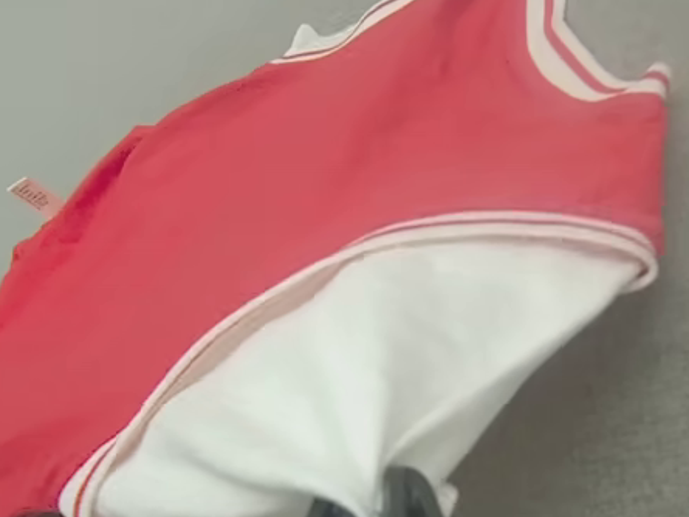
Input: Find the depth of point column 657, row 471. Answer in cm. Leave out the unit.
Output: 15.2
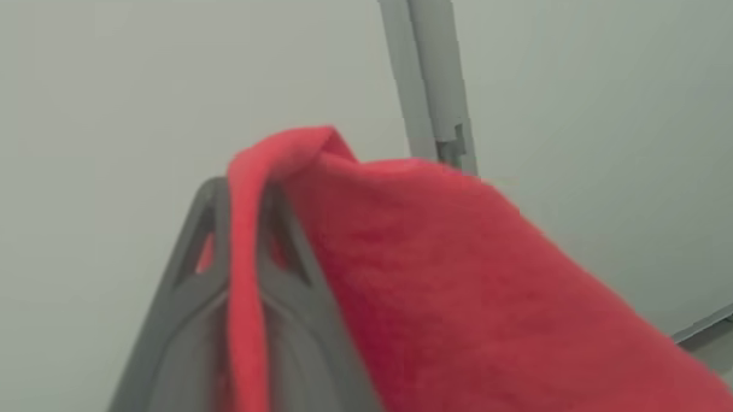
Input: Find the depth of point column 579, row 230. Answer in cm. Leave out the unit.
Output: 74.3
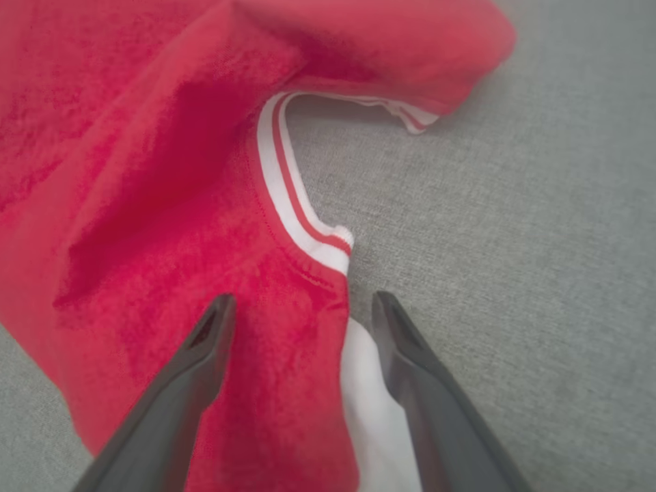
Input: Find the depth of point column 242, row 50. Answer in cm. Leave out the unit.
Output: 10.3
